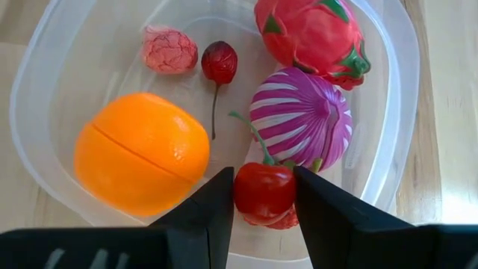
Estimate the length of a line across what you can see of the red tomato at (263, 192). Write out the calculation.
True size ~ 2.4 cm
Edge pixels: (260, 224), (267, 164)
Size in pixels = sqrt((267 - 260)**2 + (224 - 164)**2) = 60 px
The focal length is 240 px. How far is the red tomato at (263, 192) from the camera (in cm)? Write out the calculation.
Distance from the camera = focal length * true size / size in pixels = 240 * 2.4 / 60 = 9.6 cm
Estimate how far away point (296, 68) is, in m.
0.13
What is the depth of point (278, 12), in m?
0.12
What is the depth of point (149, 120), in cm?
9.3
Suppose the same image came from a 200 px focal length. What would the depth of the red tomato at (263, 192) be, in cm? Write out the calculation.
Distance from the camera = focal length * true size / size in pixels = 200 * 2.4 / 60 = 8.0 cm
